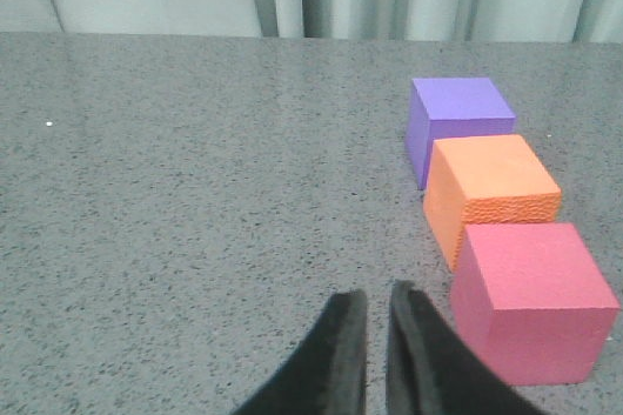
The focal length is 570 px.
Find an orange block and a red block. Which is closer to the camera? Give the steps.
Orange block: pixel (488, 191), depth ≈ 32.2 cm
Red block: pixel (531, 298), depth ≈ 26.0 cm
Compare the depths: 26.0 < 32.2
Answer: red block
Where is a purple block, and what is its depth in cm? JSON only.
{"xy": [459, 120], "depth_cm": 38.8}
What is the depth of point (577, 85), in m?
0.572
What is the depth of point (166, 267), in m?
0.341
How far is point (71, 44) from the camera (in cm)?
56.8
